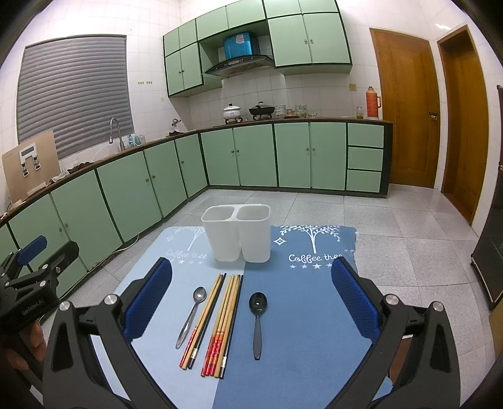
[INFO] the white two-compartment utensil holder at (234,227) width (inches): 6
[INFO] the black plastic spoon depth (inches): 13
[INFO] the black chopstick at (231,330) distance from lens (inches): 11
